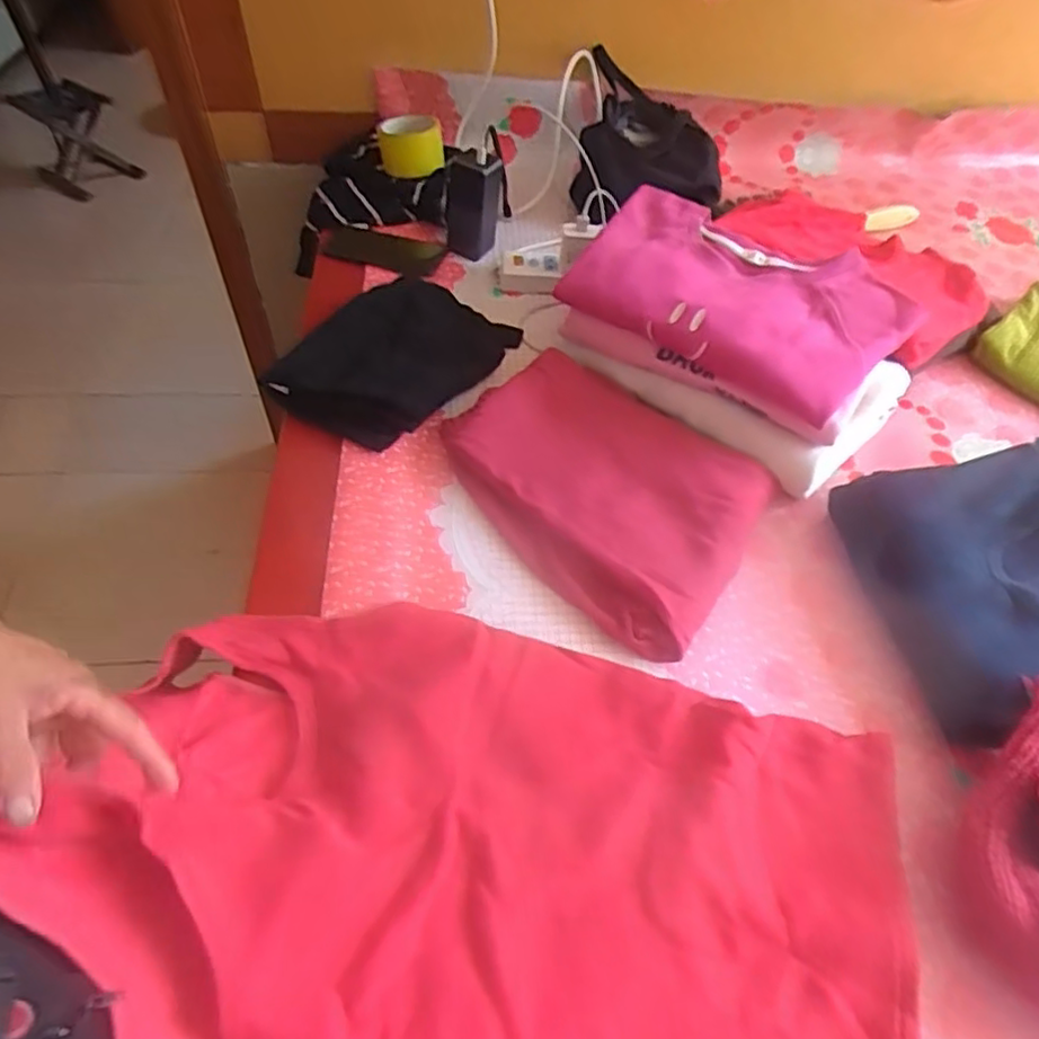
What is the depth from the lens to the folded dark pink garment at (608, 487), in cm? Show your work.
Edges: (444, 421), (721, 596)
Actual span parallel to the image plane ≈ 33.7 cm
Span in pixels = √((721 - 444)² + (596 - 421)²) = 328 px
Focal length ≈ 720 px
Depth = focal length × actual span / span in pixels = 720 × 33.7 / 328 = 74.0 cm
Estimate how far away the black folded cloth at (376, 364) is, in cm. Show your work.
Edges: (263, 380), (522, 335)
Actual span parallel to the image plane ≈ 29.9 cm
Span in pixels = √((522 - 263)² + (380 - 335)²) = 263 px
Depth = focal length × actual span / span in pixels = 720 × 29.9 / 263 = 81.9 cm
